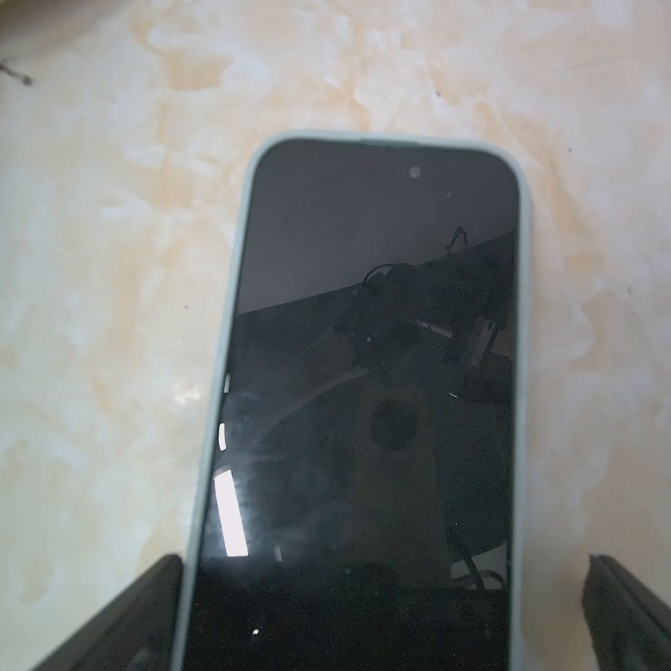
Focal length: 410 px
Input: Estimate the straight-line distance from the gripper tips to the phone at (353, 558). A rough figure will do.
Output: Approximately 1 cm.
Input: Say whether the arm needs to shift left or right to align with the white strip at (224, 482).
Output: Left.
